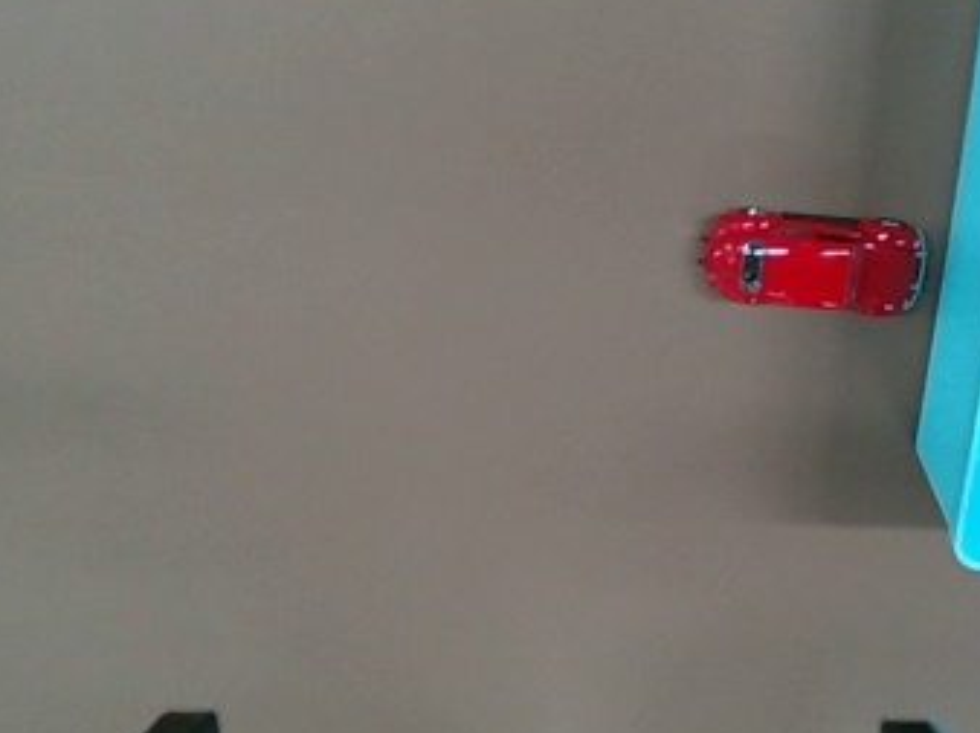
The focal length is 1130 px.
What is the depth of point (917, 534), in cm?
58.9
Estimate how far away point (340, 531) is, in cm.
57.9
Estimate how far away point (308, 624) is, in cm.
59.8
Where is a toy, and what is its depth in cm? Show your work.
Location: (813, 262)
Endpoints: (699, 253), (925, 270)
Apparent size = √((925 - 699)² + (270 - 253)²) = 227 px
Physical size ≈ 10.8 cm
Depth = focal length · physical size / apparent size = 1130 · 10.8 / 227 = 53.8 cm
